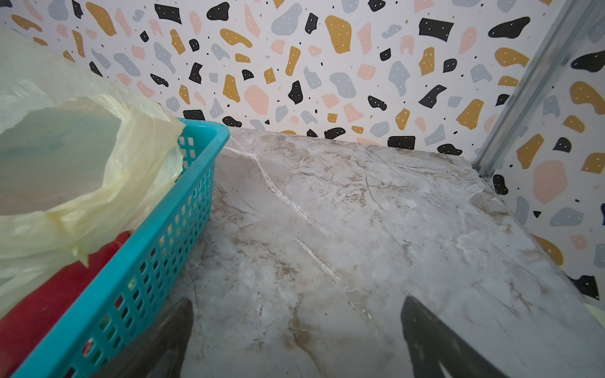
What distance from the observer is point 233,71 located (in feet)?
1.498

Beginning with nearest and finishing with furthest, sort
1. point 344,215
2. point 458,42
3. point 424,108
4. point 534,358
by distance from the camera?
point 534,358 < point 344,215 < point 458,42 < point 424,108

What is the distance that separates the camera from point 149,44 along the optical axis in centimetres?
45.8

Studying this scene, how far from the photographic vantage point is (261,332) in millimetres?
177

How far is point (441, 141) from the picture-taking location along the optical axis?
1.464ft

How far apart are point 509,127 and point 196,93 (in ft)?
2.118

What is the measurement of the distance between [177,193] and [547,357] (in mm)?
315

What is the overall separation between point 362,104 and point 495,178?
30.3cm

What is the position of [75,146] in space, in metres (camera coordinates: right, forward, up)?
(-0.150, 0.143, 0.026)

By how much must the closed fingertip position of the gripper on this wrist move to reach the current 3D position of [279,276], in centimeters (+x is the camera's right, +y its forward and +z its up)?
(-1.8, 12.2, -3.5)

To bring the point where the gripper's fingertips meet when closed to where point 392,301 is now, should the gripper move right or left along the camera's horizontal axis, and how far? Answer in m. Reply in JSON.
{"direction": "right", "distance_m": 0.091}

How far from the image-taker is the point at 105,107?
12.9cm

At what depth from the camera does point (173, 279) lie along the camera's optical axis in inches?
7.72

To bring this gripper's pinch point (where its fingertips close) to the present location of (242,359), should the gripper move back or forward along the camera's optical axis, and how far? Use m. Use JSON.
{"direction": "forward", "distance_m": 0.069}

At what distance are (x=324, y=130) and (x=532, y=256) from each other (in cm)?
37.7

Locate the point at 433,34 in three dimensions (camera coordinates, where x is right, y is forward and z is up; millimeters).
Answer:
(230, 357, 243)

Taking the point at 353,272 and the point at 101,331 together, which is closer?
the point at 101,331

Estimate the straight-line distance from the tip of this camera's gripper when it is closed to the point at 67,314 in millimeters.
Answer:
93

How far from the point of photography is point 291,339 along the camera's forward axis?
6.87 inches

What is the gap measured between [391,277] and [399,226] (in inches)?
3.03

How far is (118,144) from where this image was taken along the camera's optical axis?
0.361ft

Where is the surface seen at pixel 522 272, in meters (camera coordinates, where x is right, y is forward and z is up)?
(0.249, 0.233, -0.088)

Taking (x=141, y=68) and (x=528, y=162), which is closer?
(x=528, y=162)

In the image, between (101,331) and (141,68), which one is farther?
(141,68)

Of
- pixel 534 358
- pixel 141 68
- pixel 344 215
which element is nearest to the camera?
pixel 534 358

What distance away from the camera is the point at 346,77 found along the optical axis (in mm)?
420

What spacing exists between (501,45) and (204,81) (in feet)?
1.845
